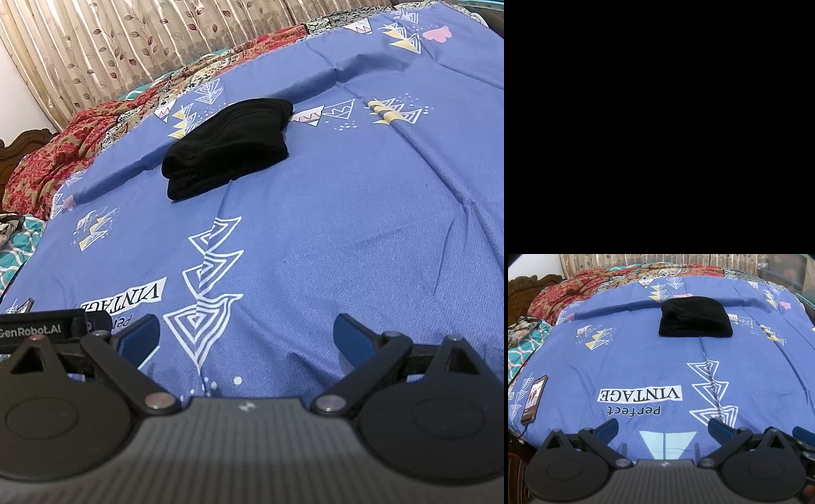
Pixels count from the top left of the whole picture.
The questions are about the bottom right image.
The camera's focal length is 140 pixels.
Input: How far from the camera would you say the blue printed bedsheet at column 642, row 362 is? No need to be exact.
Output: The estimated depth of the blue printed bedsheet at column 642, row 362 from the camera is 13 inches.
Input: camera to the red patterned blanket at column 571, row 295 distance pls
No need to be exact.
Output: The estimated depth of the red patterned blanket at column 571, row 295 from the camera is 25 inches.
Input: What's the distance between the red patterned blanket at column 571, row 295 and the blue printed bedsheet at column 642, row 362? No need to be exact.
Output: The Euclidean distance from the red patterned blanket at column 571, row 295 to the blue printed bedsheet at column 642, row 362 measures 33 inches.
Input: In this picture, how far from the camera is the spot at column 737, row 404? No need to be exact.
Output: The photo places the spot at column 737, row 404 at a depth of 9 inches.
